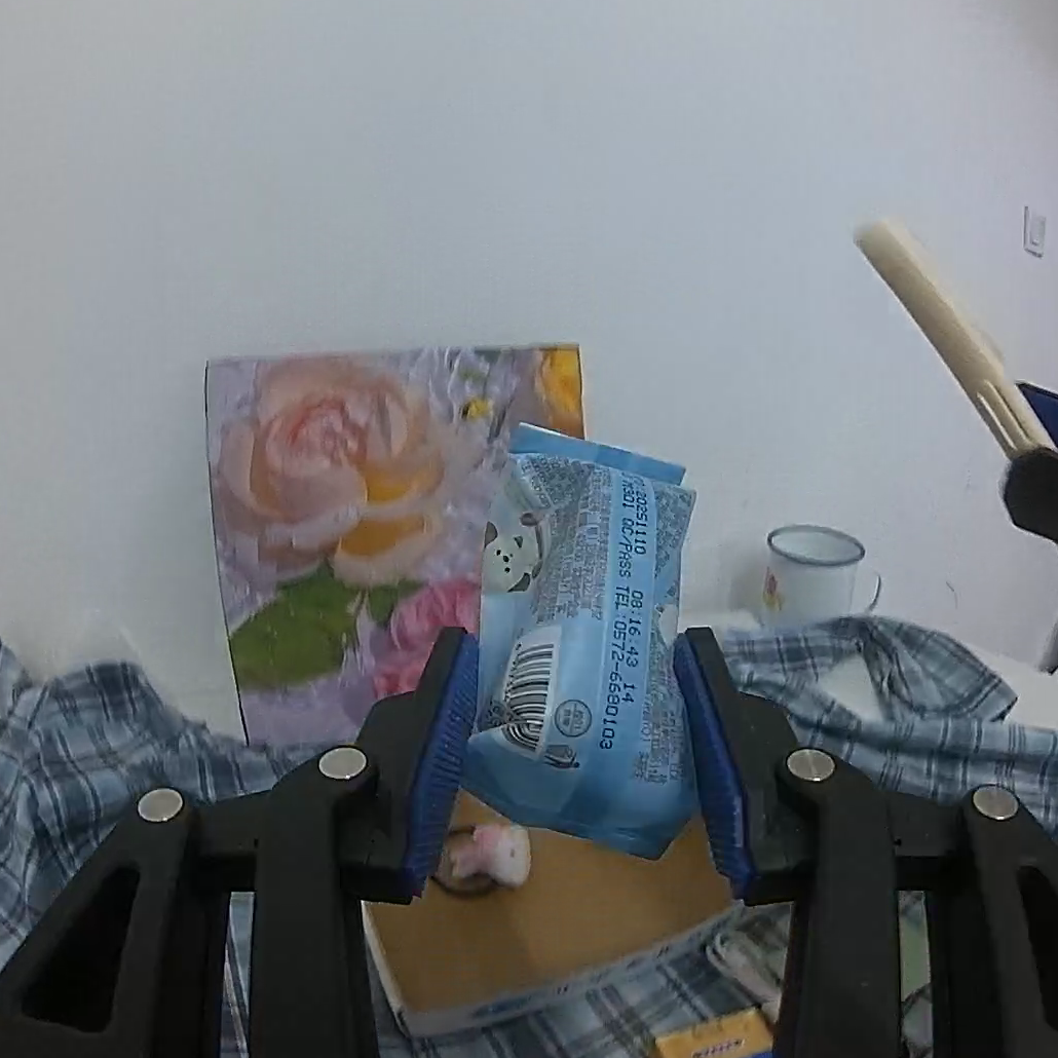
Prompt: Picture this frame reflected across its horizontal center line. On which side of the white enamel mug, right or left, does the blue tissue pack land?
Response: left

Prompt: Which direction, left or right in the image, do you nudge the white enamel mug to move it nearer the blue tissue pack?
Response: left

